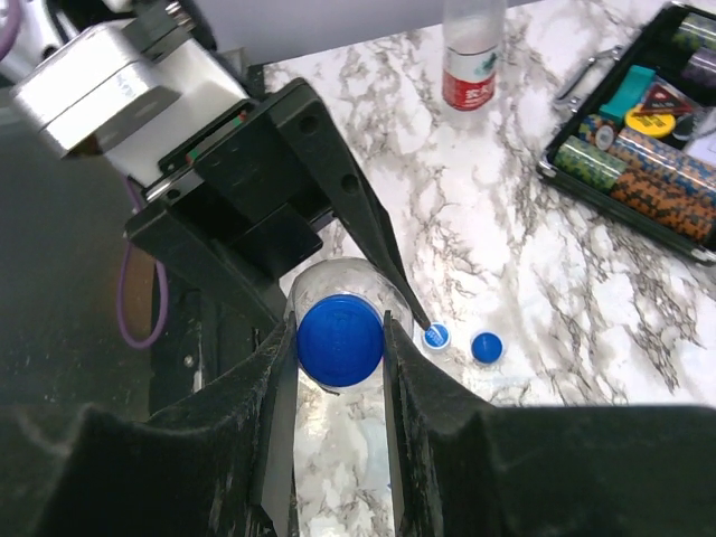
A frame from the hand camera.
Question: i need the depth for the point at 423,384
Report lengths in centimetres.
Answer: 9.0 cm

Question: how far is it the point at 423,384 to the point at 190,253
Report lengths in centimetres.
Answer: 13.6 cm

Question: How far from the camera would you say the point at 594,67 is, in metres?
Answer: 0.564 m

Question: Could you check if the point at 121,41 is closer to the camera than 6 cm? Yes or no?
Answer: No

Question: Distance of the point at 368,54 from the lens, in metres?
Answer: 0.637 m

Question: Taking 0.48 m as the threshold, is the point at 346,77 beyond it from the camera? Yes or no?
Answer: Yes

